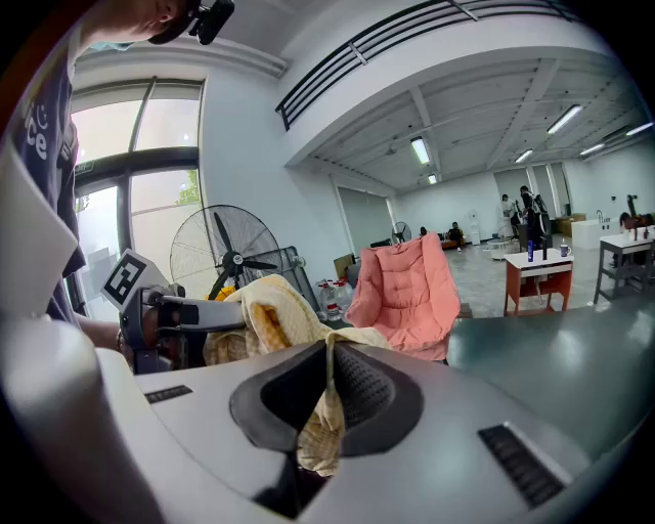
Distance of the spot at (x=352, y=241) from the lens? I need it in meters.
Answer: 3.406 meters
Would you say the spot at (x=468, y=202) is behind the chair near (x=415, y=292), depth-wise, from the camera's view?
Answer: yes
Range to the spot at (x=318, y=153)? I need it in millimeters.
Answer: 2470 millimeters
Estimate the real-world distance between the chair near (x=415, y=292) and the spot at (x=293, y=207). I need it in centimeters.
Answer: 199.5 centimeters
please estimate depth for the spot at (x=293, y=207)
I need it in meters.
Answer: 2.248 meters
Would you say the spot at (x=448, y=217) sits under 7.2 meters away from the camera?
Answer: yes
